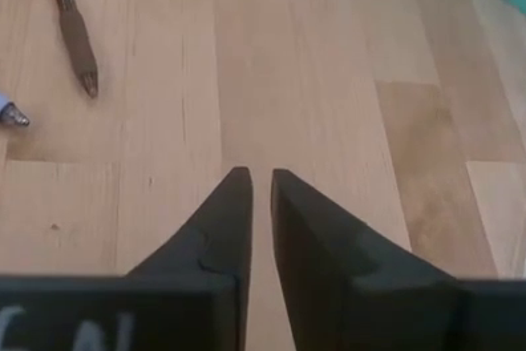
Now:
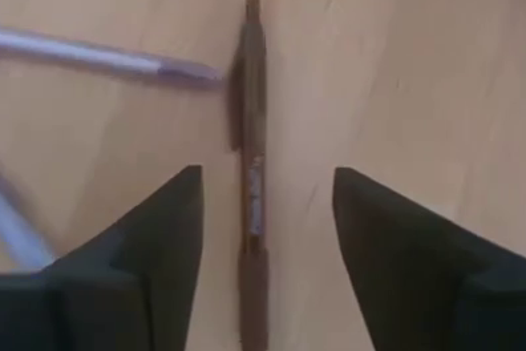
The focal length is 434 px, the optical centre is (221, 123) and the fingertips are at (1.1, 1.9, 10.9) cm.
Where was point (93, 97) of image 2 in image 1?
out of view
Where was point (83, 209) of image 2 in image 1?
out of view
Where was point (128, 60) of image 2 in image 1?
out of view
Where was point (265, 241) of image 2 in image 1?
[77, 6]
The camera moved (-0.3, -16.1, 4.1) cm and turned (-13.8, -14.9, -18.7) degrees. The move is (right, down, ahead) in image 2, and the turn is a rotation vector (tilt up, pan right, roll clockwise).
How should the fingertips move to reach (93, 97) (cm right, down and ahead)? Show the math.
Match in image 1: out of view, so can't triangulate
Estimated depth: about 16.5 cm
Right of the camera = (x - centre x) * depth / focal length = (93 - 221) * 16.5 / 434 = -4.9 cm
Down from the camera = (y - centre y) * depth / focal length = (97 - 123) * 16.5 / 434 = -1.0 cm
Offset = (right, down, depth) - fingertips = (-4.9, -1.0, 16.5) - (1.1, 1.9, 10.9) = (-6.0, -2.9, 5.6) cm
Between the fingers? no
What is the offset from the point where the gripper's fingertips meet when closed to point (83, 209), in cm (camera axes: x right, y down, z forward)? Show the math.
Match in image 1: out of view, so can't triangulate
Estimated depth: about 16.0 cm
Right of the camera = (x - centre x) * depth / focal length = (83 - 221) * 16.0 / 434 = -5.1 cm
Down from the camera = (y - centre y) * depth / focal length = (209 - 123) * 16.0 / 434 = 3.2 cm
Offset = (right, down, depth) - fingertips = (-5.1, 3.2, 16.0) - (1.1, 1.9, 10.9) = (-6.2, 1.3, 5.1) cm
Between the fingers? no
